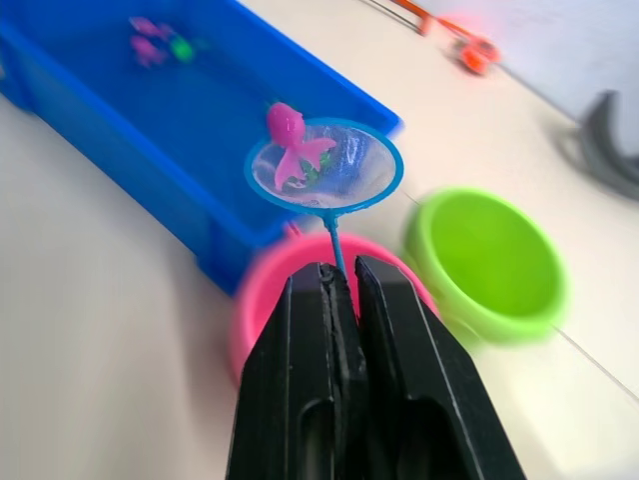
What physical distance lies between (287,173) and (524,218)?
0.193 meters

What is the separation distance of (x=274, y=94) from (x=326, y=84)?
61mm

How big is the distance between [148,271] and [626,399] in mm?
396

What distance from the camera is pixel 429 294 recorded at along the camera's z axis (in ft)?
0.781

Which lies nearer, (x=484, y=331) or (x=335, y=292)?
(x=335, y=292)

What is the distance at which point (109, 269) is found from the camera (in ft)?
0.847

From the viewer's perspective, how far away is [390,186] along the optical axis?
169 millimetres

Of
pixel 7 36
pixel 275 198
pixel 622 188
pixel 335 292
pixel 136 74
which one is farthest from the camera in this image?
pixel 622 188

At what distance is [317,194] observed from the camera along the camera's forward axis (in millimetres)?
179

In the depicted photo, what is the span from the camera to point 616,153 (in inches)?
19.48

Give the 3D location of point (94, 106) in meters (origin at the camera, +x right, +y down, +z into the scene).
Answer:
(-0.142, -0.082, 0.243)

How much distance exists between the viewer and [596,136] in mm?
522

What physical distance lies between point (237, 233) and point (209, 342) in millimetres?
78

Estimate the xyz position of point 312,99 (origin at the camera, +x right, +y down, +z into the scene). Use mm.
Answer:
(-7, -132, 372)

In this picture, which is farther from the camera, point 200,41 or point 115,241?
point 200,41

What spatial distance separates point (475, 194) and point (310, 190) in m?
0.158

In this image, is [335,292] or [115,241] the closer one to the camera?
[335,292]

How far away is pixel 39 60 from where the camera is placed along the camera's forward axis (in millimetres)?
245

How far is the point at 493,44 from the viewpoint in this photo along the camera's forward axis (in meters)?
0.615

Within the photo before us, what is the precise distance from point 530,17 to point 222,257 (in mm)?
611

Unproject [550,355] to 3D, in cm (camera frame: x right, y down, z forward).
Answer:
(19.3, 9.9, 32.1)

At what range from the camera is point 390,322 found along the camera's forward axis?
6.5 cm

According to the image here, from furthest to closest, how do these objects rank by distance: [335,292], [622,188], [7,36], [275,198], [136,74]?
[622,188], [136,74], [7,36], [275,198], [335,292]
